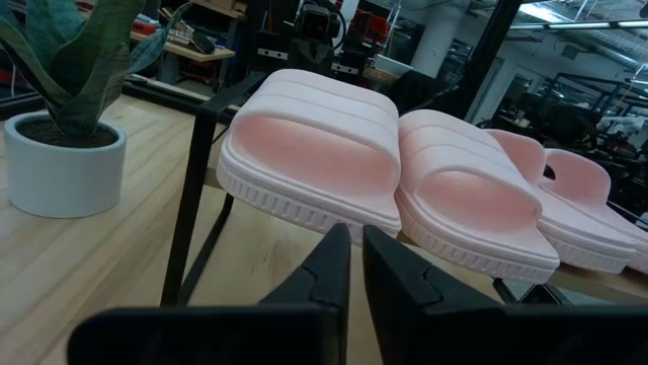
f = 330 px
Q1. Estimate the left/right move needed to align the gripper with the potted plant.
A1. 21.9 cm to the left

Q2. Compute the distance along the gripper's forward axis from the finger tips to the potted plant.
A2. 19.0 cm

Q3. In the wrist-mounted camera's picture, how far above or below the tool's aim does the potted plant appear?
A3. 6.2 cm up

